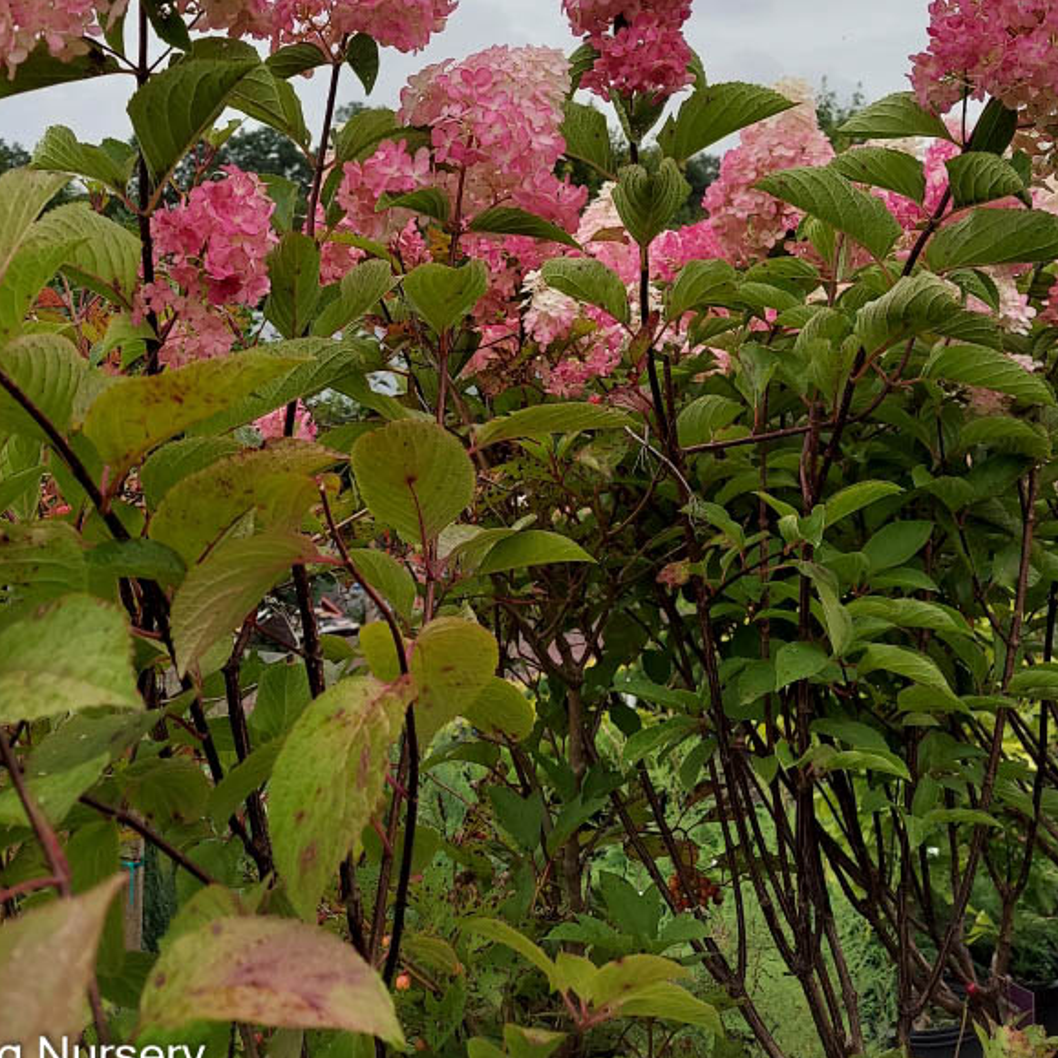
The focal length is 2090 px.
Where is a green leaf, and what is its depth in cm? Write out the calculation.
Position in the image: (267, 980)
Endpoints: (150, 971), (390, 994)
Apparent size = √((390 − 150)² + (994 − 971)²) = 241 px
Physical size ≈ 9.4 cm
Depth = focal length × physical size ÷ apparent size = 2090 × 9.4 ÷ 241 = 81.5 cm
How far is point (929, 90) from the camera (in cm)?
136.0
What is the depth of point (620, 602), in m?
1.525
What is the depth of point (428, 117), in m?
1.394
